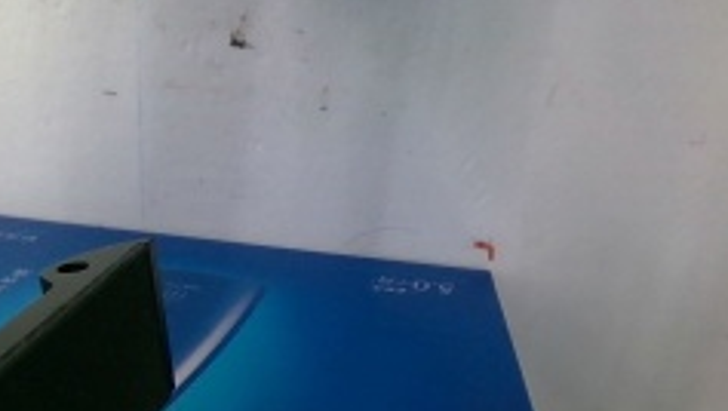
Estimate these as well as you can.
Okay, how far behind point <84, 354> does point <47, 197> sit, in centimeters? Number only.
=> 22.2
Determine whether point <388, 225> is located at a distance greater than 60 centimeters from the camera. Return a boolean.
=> false
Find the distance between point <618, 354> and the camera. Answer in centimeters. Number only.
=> 30.3
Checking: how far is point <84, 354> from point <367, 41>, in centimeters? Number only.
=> 21.7
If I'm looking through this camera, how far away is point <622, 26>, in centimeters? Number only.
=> 26.7
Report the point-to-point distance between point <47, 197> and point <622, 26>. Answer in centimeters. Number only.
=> 25.2
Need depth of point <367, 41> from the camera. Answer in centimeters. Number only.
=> 27.6
